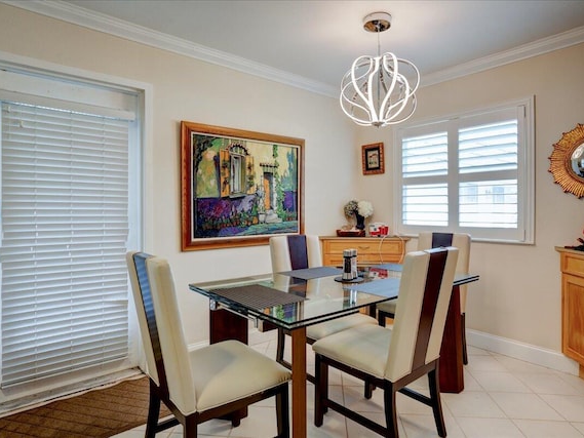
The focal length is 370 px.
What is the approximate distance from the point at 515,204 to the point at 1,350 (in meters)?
3.82

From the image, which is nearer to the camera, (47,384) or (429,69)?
(47,384)

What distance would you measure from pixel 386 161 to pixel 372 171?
0.20 meters

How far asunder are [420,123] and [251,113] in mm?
1662

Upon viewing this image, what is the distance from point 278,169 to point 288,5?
1470mm

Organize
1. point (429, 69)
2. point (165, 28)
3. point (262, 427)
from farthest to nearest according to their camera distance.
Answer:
point (429, 69) > point (165, 28) > point (262, 427)

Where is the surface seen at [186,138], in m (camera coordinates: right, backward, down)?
(-0.82, -2.89, -0.62)

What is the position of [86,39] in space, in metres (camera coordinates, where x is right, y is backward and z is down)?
(-1.37, -2.48, -1.20)

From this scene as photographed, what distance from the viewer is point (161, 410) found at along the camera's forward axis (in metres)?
2.24

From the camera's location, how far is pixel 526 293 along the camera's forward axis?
3001 millimetres

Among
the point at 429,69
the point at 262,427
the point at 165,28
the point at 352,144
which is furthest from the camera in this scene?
the point at 352,144

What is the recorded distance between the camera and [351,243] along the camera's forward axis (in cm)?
371

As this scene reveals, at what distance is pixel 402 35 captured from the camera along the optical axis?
2720 millimetres

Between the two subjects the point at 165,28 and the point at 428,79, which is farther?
the point at 428,79

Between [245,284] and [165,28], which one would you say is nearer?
[245,284]

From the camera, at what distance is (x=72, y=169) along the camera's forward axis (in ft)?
8.16

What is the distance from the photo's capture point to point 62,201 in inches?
96.2

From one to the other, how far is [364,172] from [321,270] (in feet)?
6.10

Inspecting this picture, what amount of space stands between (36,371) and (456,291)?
8.98 feet

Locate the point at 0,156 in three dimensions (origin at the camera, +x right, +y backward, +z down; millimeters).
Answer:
(-1765, -2248, -379)

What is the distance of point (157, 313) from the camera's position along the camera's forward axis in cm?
146

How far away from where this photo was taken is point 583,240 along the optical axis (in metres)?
2.66

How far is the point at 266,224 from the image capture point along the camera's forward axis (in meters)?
3.43
